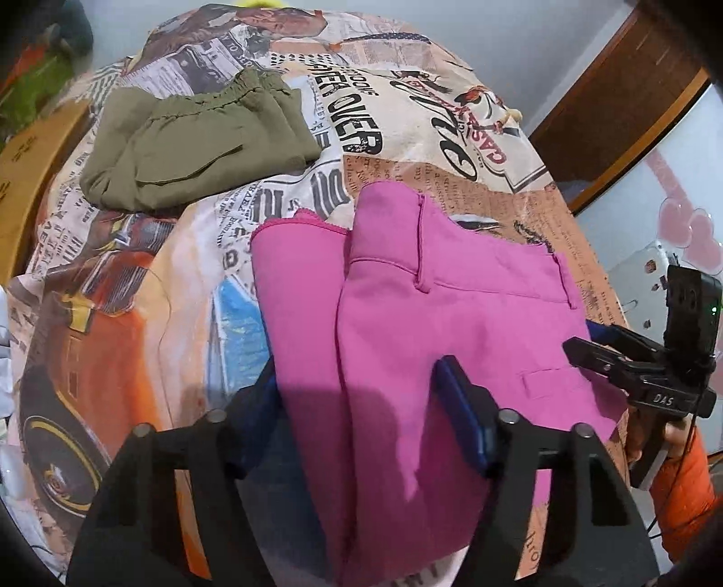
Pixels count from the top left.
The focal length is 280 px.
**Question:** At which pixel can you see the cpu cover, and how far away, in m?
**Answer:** This photo doesn't show any cpu cover.

**Question:** the depth at the newspaper-print cover at pixel (407, 113)? Answer in a sentence.
**Answer:** I'd estimate 0.276 m.

